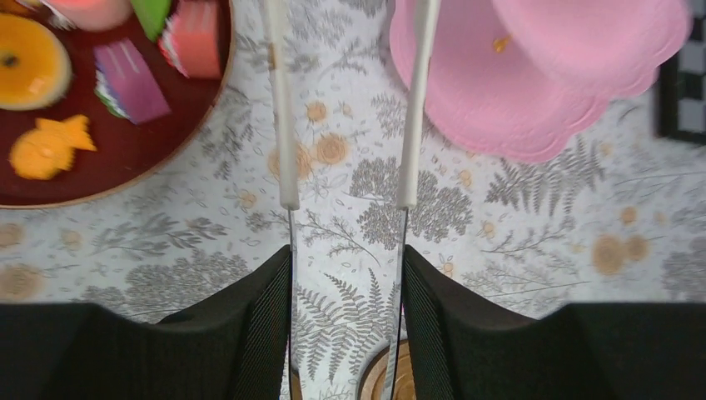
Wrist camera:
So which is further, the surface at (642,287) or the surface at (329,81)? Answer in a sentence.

Out of the surface at (642,287) and the surface at (329,81), the one further from the camera is the surface at (642,287).

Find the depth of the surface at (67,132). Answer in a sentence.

From the lens, the surface at (67,132) is about 283 mm away.

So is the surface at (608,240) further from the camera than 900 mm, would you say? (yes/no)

No.

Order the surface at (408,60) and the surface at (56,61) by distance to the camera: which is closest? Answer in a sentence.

In the depth comparison of the surface at (408,60) and the surface at (56,61), the closer one is the surface at (56,61).

